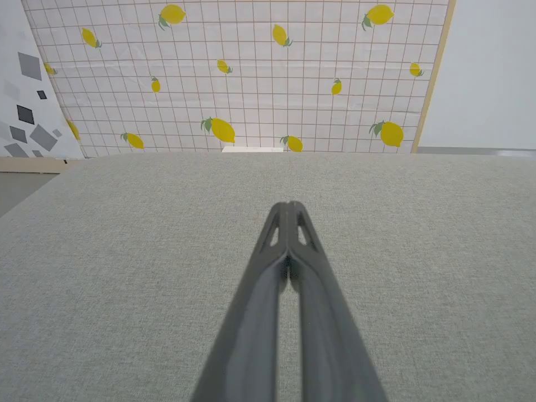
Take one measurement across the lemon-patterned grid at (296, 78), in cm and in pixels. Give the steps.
True span ≈ 125.1 cm
Edge pixels: (51, 78), (429, 78)
Span in the image = 429 - 51 = 378 px
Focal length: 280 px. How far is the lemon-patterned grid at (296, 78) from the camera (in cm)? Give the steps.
Depth = focal length · true span / span in the image = 280 · 125.1 / 378 = 92.7 cm
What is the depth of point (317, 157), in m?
0.458
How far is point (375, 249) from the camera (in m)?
0.274
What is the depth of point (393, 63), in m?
0.831
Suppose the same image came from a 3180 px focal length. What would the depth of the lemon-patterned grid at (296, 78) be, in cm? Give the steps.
Depth = focal length · true span / span in the image = 3180 · 125.1 / 378 = 1052.4 cm
